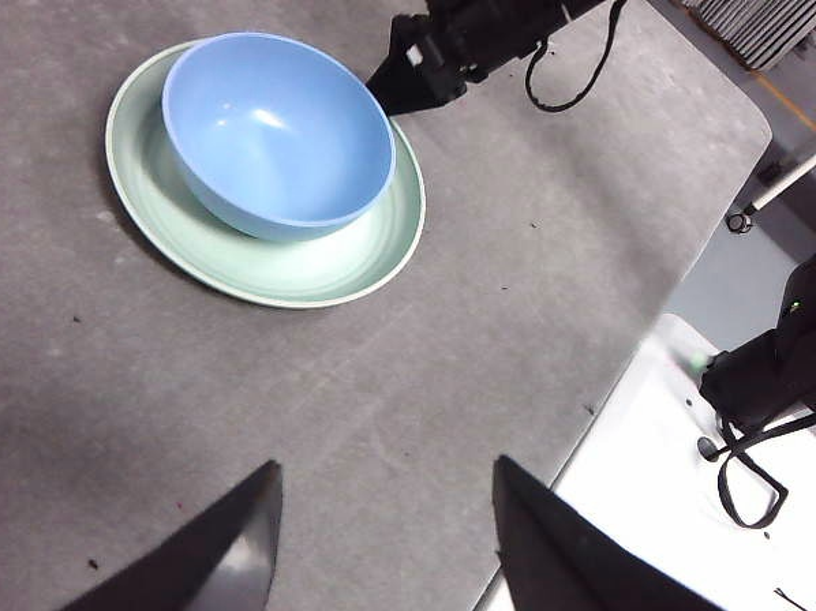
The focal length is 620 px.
(1) Looking through the wrist camera, do I go up or down to face the blue bowl near [279, 128] head-on? Answer in JSON.
Solution: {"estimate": "up"}
(2) What distance along the pointing axis separates the jaws from the green plate near [284, 274]? In cm, please. Answer in JSON.
Solution: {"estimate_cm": 26.6}
(3) Which way, and how far, should the hand shift sideways to be centered on the green plate near [284, 274]? In cm, please. Answer in JSON. Use signs: + is right.
Solution: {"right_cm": -6.6}
(4) How far to the side of the end effector does the blue bowl near [279, 128] lie? In cm, please. Answer in JSON. Count right as positive.
Solution: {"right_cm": -7.9}
(5) Determine the axial distance between the fingertips and the blue bowl near [279, 128]. In cm, please. Answer in JSON.
Solution: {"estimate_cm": 35.7}
